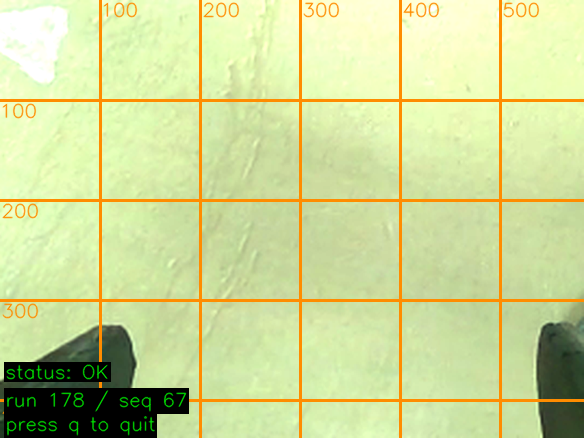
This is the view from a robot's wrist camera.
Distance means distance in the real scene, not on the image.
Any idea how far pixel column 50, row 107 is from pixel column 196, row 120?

3.3 centimeters.

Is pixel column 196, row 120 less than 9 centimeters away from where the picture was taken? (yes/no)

No.

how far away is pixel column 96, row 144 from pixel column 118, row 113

0.9 centimeters.

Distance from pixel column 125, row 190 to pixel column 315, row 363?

6.4 centimeters.

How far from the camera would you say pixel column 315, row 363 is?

21.7 centimeters.

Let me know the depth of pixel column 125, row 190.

20.3 centimeters.

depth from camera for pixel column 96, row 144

20.1 centimeters.

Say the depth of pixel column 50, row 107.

19.8 centimeters.

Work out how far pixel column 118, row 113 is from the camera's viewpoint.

20.2 centimeters.

